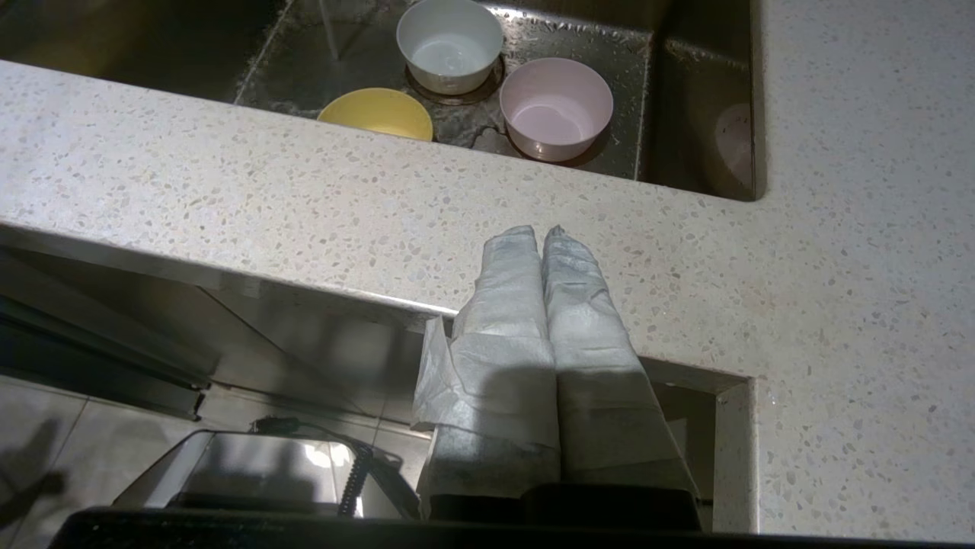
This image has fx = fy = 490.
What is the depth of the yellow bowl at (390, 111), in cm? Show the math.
True size ≈ 10.7 cm
Edge pixels: (333, 100), (430, 119)
Size in the image = sqrt((430 - 333)^2 + (119 - 100)^2) = 99 px
Depth = focal length * true size / size in the image = 490 * 10.7 / 99 = 53.0 cm
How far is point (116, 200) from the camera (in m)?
0.259
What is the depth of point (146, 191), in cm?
26.2
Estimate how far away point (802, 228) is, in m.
0.265
